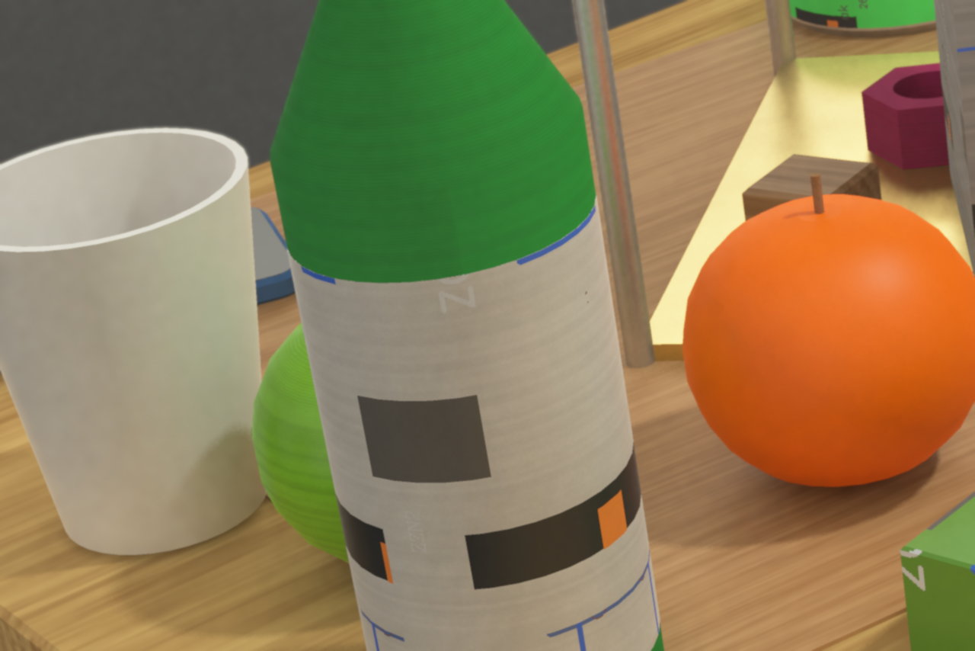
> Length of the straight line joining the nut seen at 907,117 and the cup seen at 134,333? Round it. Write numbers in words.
twenty-nine centimetres
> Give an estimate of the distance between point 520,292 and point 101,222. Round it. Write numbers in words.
twenty-three centimetres
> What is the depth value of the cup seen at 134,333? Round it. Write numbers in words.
seventy-four centimetres
